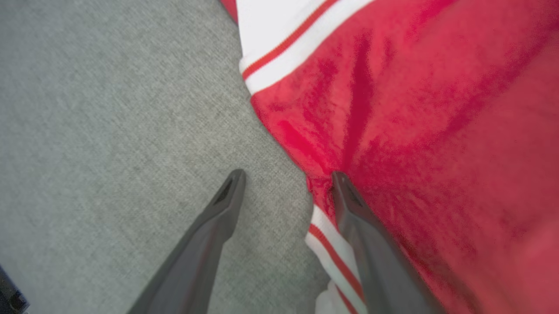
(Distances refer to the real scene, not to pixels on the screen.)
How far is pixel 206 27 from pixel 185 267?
9.8 cm

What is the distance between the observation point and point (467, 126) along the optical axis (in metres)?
0.087

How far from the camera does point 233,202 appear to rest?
82 mm

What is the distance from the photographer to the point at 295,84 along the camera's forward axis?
9.2 centimetres

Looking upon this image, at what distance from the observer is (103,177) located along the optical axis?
0.099m

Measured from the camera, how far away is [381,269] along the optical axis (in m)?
0.061

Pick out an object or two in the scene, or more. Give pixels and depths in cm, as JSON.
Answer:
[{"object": "garment", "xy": [414, 109], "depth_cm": 8.8}]

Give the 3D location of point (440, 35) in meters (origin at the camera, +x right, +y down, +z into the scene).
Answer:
(0.070, -0.052, 0.090)

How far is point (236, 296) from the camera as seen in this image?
9.2cm

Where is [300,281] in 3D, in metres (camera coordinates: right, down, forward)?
(0.009, 0.053, 0.090)

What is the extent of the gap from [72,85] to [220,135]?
0.081 metres

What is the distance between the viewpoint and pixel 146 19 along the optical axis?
0.331 ft

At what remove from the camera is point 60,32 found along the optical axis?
0.346 ft

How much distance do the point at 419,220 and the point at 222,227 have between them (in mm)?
79

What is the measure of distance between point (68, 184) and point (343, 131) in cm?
13.1
